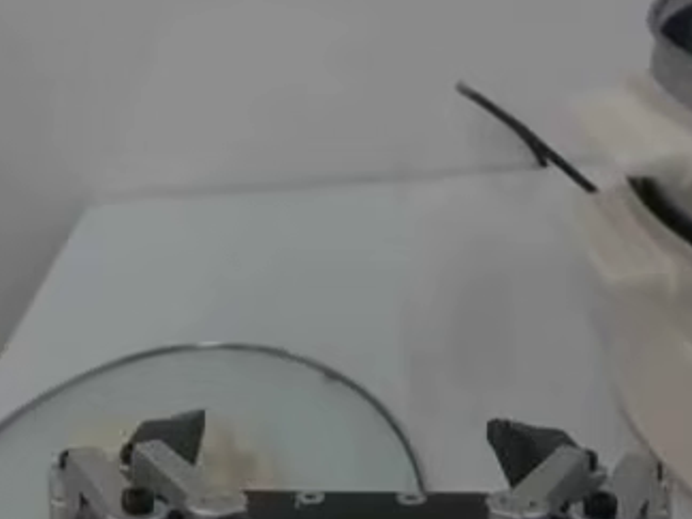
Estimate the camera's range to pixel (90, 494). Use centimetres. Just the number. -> 15.9
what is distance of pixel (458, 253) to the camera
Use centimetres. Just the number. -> 58.7
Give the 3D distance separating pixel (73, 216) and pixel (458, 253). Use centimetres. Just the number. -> 39.3
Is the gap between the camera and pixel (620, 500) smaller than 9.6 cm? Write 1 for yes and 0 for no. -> 0
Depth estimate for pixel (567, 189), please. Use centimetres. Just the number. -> 66.4
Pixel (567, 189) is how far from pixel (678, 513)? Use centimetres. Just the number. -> 35.4
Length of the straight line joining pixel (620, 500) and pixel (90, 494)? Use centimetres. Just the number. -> 12.1
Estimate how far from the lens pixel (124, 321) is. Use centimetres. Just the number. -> 53.8
